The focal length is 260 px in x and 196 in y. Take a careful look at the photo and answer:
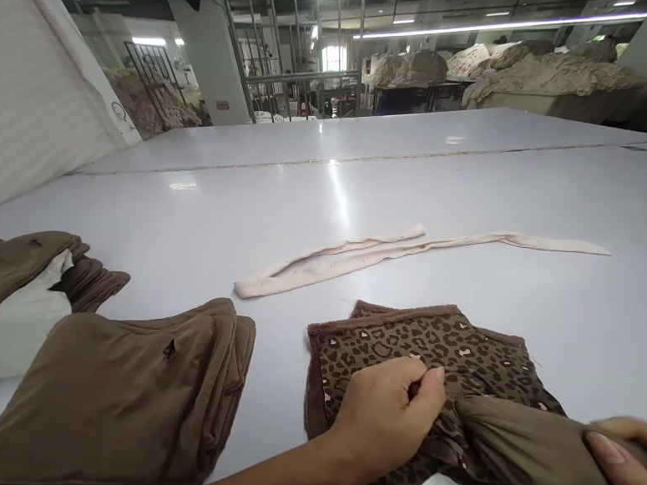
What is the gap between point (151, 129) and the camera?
359.1cm

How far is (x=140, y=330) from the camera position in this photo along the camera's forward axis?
324mm

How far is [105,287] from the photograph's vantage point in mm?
419

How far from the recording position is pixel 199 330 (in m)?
0.28

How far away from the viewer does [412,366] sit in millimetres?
211

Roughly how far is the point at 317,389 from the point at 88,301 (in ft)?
1.32

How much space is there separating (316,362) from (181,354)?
0.506 feet

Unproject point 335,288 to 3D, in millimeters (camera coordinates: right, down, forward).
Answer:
(82, 433, 1805)

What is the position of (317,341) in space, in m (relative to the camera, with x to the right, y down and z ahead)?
(-0.008, 0.166, 0.318)

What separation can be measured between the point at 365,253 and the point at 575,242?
397 mm

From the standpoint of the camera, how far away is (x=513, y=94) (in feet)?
11.65

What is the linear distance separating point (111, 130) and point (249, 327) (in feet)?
5.74

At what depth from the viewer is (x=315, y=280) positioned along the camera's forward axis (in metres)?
0.45

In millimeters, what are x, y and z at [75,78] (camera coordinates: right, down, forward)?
(-1053, -922, 1099)

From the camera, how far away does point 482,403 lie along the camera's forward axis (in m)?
0.19

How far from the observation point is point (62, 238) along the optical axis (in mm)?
365
